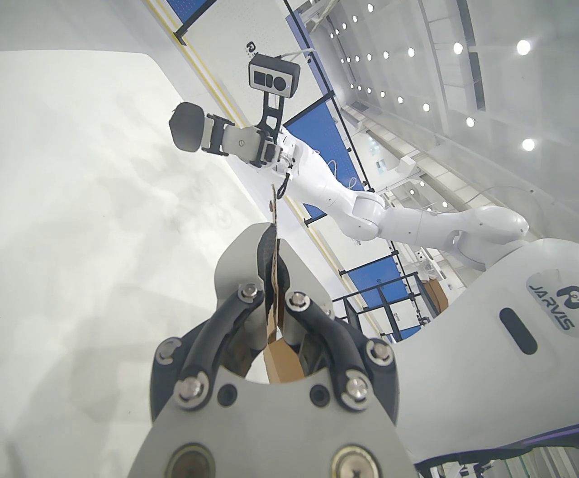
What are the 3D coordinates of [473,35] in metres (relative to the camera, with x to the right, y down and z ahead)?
(3.141, -3.292, 2.993)

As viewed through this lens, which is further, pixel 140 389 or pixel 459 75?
pixel 459 75

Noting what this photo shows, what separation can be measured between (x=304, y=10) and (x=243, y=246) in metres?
6.60

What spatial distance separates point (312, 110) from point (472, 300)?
9.103ft

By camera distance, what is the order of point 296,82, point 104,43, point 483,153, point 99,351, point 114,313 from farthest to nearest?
point 483,153 > point 104,43 > point 296,82 > point 114,313 > point 99,351

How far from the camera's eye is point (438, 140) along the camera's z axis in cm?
495.0

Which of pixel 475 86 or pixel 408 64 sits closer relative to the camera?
pixel 475 86

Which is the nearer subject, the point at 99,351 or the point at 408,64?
the point at 99,351

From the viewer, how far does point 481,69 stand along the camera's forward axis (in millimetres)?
3225

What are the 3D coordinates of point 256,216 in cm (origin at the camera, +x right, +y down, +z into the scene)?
(-6.2, -8.3, 67.3)

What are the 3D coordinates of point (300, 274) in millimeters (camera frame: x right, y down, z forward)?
(11, 15, 105)

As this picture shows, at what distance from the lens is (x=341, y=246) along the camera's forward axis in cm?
382.4

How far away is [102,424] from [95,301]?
0.11 metres

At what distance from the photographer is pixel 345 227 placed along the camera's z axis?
535mm

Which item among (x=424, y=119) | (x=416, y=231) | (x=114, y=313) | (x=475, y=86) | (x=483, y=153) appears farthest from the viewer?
(x=424, y=119)

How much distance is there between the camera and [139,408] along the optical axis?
0.674ft

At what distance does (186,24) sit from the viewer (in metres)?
2.16

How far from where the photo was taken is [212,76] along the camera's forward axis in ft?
8.29

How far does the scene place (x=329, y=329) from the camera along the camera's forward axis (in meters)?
0.08

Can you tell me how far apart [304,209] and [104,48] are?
2872mm

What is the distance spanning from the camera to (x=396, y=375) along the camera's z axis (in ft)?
0.21

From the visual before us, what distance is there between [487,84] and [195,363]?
218.44 inches

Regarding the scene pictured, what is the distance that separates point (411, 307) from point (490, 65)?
13.571 ft
